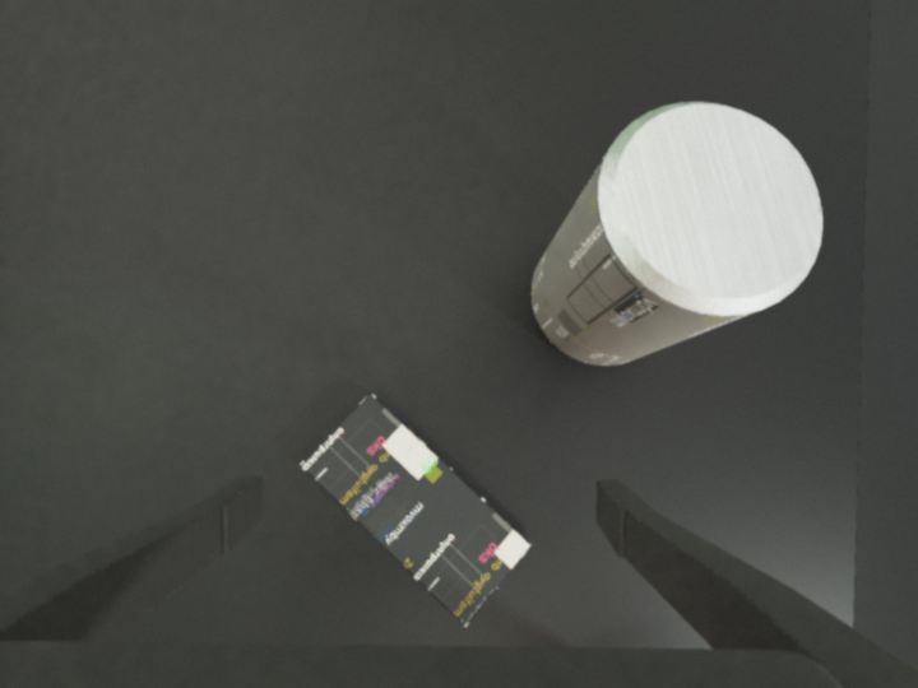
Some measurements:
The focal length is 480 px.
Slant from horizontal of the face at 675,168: 0 deg
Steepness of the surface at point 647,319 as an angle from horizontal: 90 deg
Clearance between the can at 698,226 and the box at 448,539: 8.0 cm
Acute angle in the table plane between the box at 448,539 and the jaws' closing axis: 42 deg
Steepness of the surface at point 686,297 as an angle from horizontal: 44 deg
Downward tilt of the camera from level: 78 deg
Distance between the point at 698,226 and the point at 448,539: 16.1 cm
